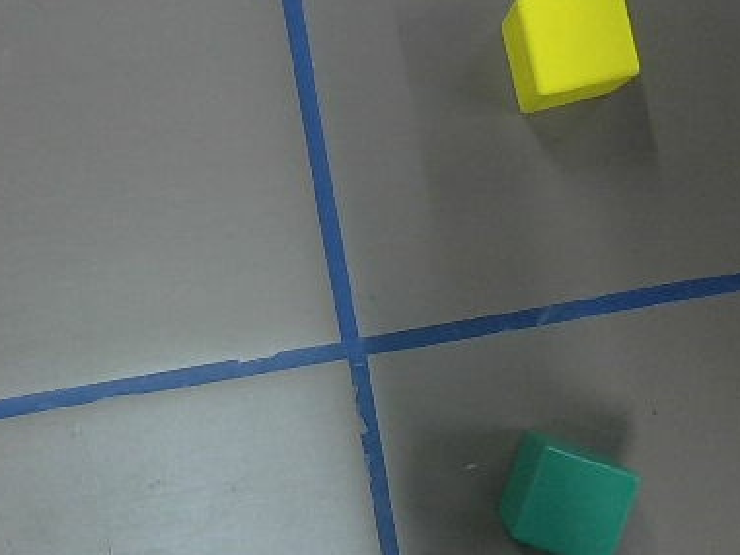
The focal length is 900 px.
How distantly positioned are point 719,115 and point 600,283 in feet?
0.35

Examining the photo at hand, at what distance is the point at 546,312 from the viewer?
48.3 centimetres

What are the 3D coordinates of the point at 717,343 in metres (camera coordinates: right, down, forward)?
(0.183, 0.035, 0.486)

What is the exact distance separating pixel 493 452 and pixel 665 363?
0.334 ft

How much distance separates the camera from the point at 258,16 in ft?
1.57

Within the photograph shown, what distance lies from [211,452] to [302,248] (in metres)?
0.12

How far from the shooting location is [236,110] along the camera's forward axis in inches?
18.81

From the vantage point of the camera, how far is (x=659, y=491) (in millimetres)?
484

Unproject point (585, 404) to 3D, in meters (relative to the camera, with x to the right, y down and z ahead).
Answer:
(0.114, 0.067, 0.483)

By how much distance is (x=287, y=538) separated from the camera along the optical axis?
1.567 feet

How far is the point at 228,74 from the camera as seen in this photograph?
478 millimetres

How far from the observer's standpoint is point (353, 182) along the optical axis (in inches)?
18.88

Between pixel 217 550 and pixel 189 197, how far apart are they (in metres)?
0.19

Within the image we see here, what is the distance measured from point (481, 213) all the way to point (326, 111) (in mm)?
98

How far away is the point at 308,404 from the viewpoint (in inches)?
18.83

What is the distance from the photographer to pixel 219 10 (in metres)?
0.48

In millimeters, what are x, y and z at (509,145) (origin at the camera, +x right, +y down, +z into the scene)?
(73, -69, 482)

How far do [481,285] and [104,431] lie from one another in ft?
0.71
